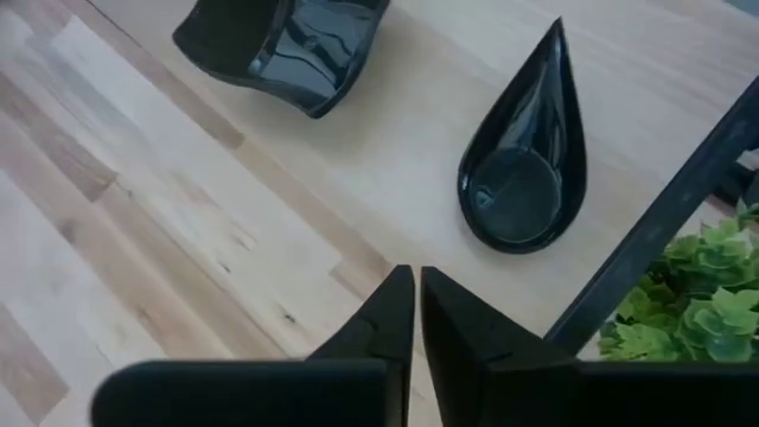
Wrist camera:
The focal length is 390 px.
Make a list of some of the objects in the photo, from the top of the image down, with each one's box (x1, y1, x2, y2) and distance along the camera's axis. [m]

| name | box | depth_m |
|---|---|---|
| black teardrop-shaped dish | [173, 0, 389, 119] | 0.192 |
| black teardrop-shaped dish | [458, 19, 587, 254] | 0.161 |

